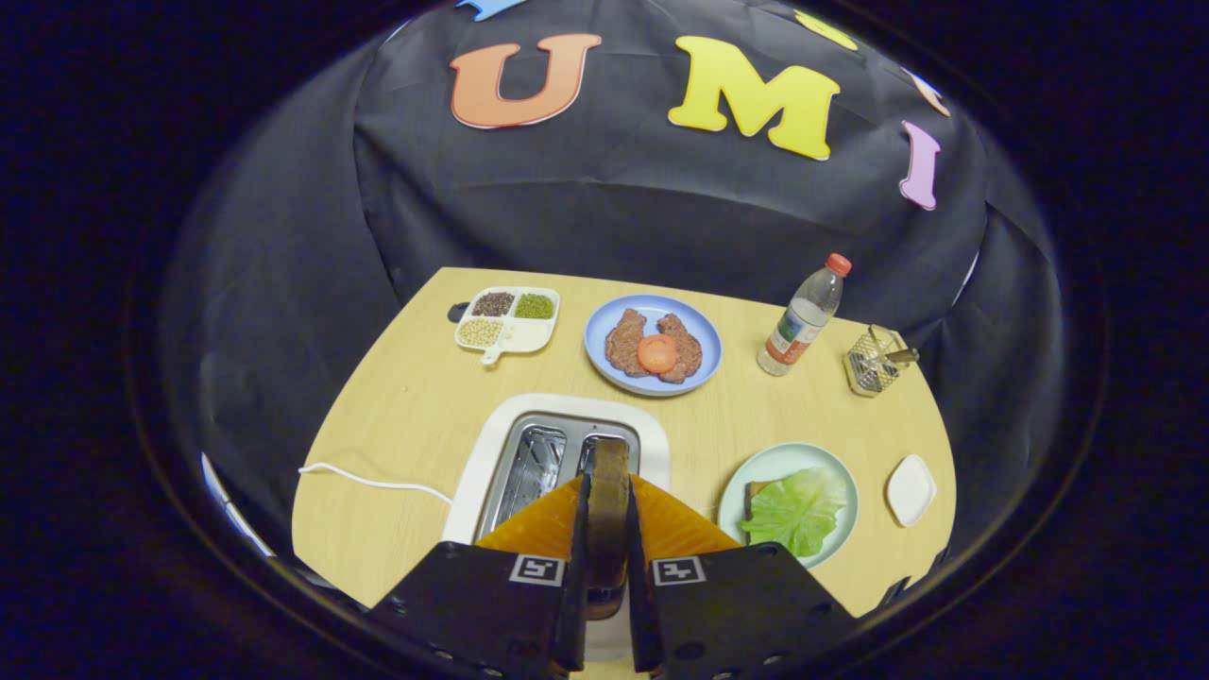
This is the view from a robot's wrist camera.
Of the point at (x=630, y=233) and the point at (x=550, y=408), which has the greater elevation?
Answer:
The point at (x=550, y=408).
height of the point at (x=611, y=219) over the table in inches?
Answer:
4.2 inches.
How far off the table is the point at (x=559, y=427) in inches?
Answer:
6.4 inches.
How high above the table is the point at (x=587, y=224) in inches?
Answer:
3.6 inches.
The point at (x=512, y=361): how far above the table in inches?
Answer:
0.0 inches.
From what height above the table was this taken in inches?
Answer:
13.4 inches.
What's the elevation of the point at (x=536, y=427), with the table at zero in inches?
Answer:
6.3 inches.
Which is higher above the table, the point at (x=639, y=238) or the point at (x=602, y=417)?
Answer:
The point at (x=602, y=417).
